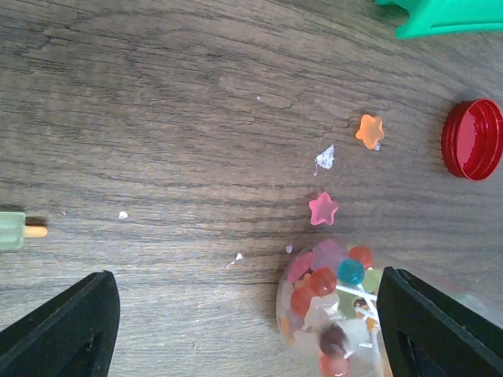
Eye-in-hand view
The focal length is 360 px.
If this photo were printed on thin paper and viewed from the back against a light, which side would the orange star @ (x=369, y=133) be on, left or right?
Left

For someone behind the camera facing the same way, is the orange star @ (x=369, y=133) on their left-hand side?
No

If you slide a sheet of paper down over the printed photo from its top edge, which of the pink star @ (x=323, y=208) or the orange star @ (x=369, y=133) gets hidden first?
The orange star

Using top-left origin pixel coordinates, which of the pink star @ (x=323, y=208) or the orange star @ (x=369, y=133) has the maximum vertical coordinate?
The pink star

